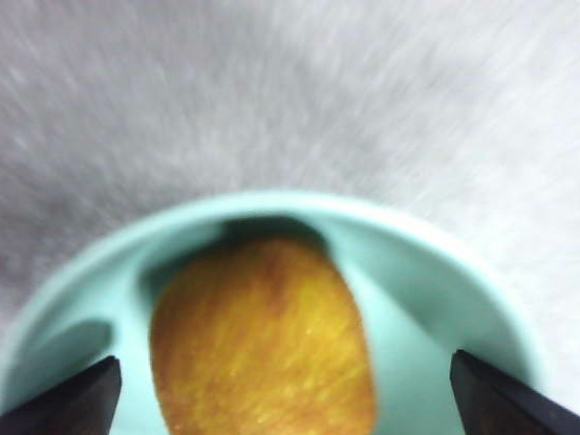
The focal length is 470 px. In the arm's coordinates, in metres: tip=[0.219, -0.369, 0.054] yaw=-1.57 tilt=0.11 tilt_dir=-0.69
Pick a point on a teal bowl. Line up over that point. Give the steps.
Teal bowl: at (430, 303)
Spot straight below the gripper: (291, 366)
Error right in the image ~ 0.047 m
Error up in the image ~ 0.003 m
Image right, in the arm's axes = (cos(yaw), sin(yaw)) = (cos(-1.57), sin(-1.57)) = (0.001, -1.000)
Image up, in the arm's axes = (-sin(yaw), cos(yaw)) = (1.000, 0.001)
Move = error right * image right + error up * image up = 0.047 * (0.001, -1.000) + 0.003 * (1.000, 0.001) = (0.003, -0.047) m
Target = tip + move = (0.219, -0.369) + (0.003, -0.047) = (0.222, -0.416) m
Length of the move = sqrt(0.003**2 + (-0.047)**2) = 0.047 m
Already lined up (within 0.02 m)? 0.047 >= 0.02, so no
